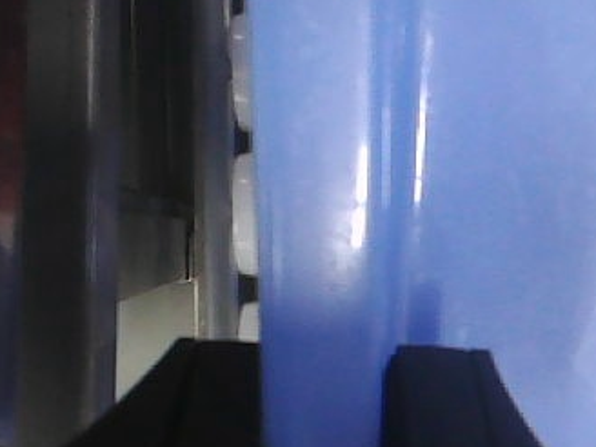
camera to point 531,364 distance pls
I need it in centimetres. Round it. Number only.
16
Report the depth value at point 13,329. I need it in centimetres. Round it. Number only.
21
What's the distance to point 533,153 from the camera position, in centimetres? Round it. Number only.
15
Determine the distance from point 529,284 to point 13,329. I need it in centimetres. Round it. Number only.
12
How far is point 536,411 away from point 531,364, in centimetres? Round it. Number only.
1
